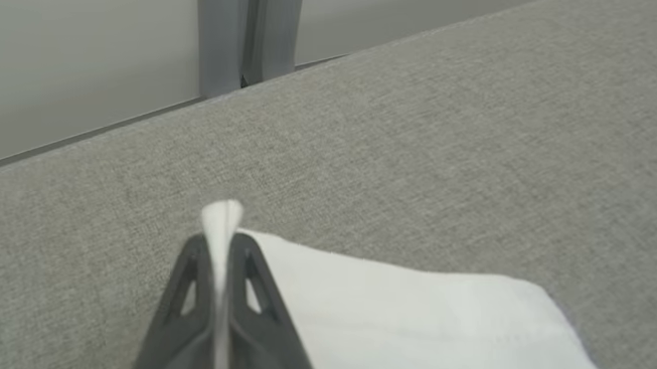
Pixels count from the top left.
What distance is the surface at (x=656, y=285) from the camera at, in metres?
0.161
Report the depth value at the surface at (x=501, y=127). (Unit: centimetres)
19.2
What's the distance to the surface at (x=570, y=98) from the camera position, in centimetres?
20.7
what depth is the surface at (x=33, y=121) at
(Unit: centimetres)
39.9
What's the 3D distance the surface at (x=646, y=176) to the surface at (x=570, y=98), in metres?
0.040
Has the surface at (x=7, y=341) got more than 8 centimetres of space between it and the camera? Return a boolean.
True
